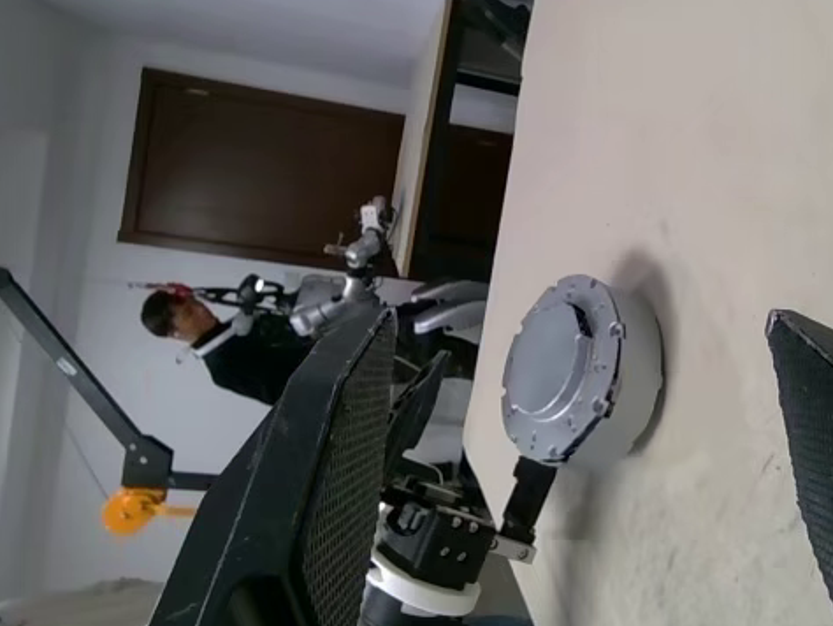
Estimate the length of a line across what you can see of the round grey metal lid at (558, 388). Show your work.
Actual size: about 8.9 cm
Endpoints: (544, 461), (580, 277)
Size in pixels = sqrt((580 - 544)^2 + (461 - 277)^2) = 187 px
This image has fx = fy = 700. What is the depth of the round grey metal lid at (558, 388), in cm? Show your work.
Distance = focal length * actual size / size in pixels = 700 * 8.9 / 187 = 33.3 cm
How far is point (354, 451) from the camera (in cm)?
8.0
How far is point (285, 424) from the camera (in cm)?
7.4
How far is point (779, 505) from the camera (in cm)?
21.7
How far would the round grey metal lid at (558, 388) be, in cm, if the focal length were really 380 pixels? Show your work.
Distance = focal length * actual size / size in pixels = 380 * 8.9 / 187 = 18.1 cm
